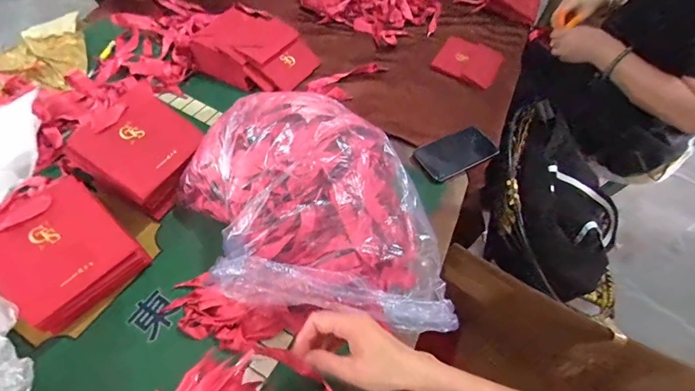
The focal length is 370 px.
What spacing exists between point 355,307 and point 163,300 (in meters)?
0.28

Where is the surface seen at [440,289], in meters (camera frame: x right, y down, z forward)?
(0.125, 0.127, 0.509)

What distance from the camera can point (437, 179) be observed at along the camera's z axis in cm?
66.5

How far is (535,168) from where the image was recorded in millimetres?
723

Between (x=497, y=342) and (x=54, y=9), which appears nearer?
(x=497, y=342)

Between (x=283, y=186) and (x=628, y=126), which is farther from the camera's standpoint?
(x=628, y=126)

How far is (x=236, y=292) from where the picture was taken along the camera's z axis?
47.3 cm

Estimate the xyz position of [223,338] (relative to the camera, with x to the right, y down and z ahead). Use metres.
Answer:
(-0.165, 0.189, 0.491)

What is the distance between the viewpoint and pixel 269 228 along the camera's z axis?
472 mm

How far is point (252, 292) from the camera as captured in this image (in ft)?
1.54

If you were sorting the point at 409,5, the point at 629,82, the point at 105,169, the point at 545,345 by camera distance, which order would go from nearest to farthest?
the point at 105,169 < the point at 629,82 < the point at 545,345 < the point at 409,5

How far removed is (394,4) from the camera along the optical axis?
93.0cm

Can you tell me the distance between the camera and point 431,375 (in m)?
0.38

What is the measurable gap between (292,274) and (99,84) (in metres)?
0.56

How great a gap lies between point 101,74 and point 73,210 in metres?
0.37

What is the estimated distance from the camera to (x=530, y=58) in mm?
1033

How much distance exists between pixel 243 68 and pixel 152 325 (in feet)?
1.59

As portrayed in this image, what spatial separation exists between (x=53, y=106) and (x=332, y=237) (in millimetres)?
554

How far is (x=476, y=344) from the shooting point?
97.3cm

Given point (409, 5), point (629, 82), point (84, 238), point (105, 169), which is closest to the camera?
point (84, 238)

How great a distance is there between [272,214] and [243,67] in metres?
0.39

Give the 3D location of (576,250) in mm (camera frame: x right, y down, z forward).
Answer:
(455, 110, 756)

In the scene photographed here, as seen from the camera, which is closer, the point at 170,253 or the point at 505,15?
the point at 170,253
